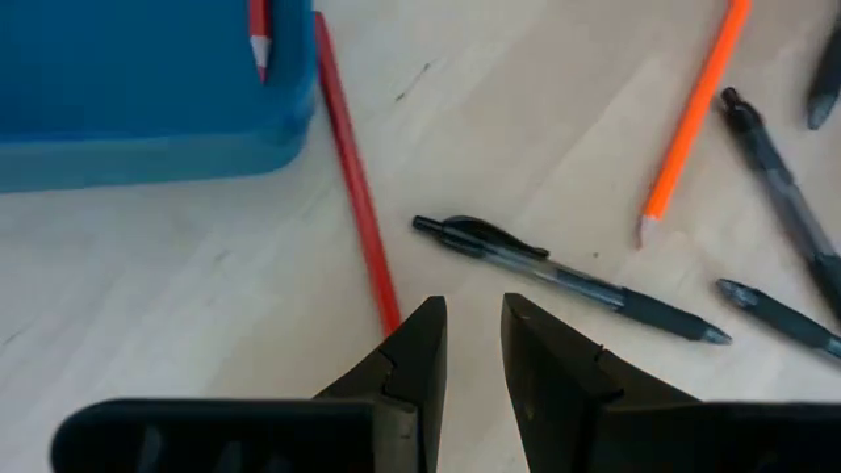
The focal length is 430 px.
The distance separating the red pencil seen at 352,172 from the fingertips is seven centimetres.
